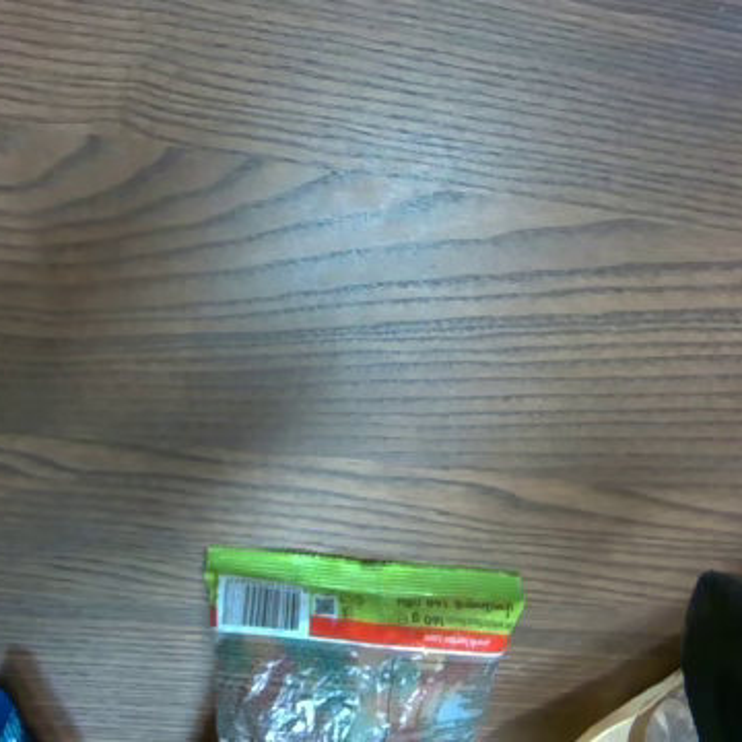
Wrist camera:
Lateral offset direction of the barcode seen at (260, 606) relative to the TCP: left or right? left
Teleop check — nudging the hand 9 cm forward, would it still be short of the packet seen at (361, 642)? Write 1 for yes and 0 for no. 1
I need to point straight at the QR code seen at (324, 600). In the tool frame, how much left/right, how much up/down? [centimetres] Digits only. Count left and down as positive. [-0.2, 13.8]
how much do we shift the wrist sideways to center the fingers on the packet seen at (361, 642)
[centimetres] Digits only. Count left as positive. -1.8
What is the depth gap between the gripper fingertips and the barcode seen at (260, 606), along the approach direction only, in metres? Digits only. 0.134
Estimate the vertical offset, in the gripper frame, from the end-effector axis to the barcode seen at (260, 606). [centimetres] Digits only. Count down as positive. 13.5
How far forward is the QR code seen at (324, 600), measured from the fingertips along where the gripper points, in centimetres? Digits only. 14.0
